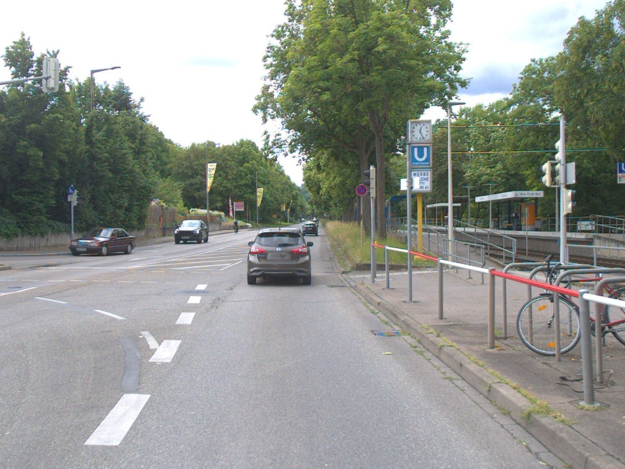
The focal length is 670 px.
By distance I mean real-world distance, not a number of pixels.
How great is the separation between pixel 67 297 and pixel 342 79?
1336cm

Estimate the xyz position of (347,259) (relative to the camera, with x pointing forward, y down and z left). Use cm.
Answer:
(2791, 101, -147)

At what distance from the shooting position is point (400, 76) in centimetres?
2410

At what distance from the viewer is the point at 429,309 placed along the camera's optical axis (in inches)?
466

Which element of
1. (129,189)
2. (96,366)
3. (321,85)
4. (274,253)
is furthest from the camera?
(129,189)

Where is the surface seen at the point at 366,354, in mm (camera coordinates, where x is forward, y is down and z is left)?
(8520, 1449, -682)

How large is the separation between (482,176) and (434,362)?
7261cm

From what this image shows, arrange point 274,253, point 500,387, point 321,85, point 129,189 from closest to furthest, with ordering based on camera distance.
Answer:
1. point 500,387
2. point 274,253
3. point 321,85
4. point 129,189

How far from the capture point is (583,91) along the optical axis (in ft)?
121

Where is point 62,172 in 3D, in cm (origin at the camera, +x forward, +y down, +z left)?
(3678, -331, 1395)

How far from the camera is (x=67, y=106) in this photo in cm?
3476

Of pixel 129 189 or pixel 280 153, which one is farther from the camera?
pixel 129 189

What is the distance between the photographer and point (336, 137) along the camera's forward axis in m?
35.5

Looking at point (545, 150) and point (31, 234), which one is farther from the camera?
point (545, 150)

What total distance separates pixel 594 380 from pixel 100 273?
1892 centimetres

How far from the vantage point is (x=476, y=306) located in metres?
12.1

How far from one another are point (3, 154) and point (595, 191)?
153 ft

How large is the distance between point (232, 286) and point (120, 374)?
1084 centimetres

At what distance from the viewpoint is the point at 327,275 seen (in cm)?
2203

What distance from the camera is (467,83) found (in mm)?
24342

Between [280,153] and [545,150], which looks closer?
[280,153]

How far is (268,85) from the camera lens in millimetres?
34276

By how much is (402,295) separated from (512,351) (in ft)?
22.1
